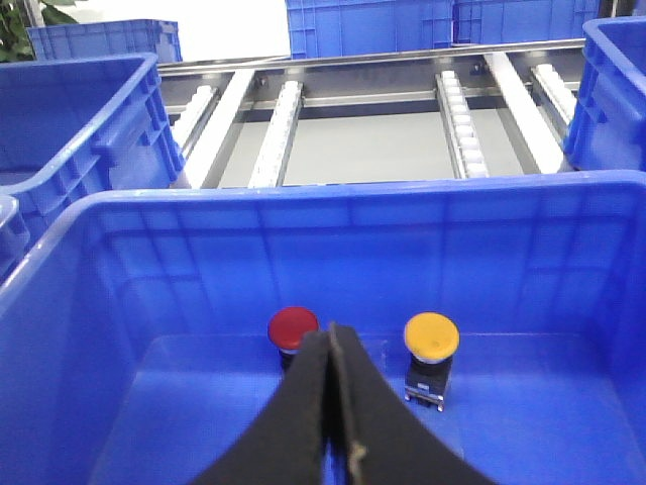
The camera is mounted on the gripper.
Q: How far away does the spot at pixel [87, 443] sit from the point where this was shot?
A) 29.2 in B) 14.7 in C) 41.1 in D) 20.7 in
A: B) 14.7 in
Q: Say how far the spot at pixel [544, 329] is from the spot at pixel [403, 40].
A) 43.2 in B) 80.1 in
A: A) 43.2 in
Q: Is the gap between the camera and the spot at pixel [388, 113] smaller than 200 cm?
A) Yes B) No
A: A) Yes
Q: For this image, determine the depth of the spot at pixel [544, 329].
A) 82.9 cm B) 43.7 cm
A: B) 43.7 cm
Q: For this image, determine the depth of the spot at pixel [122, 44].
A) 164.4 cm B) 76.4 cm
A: A) 164.4 cm
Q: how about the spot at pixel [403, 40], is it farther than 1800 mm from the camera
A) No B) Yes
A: A) No
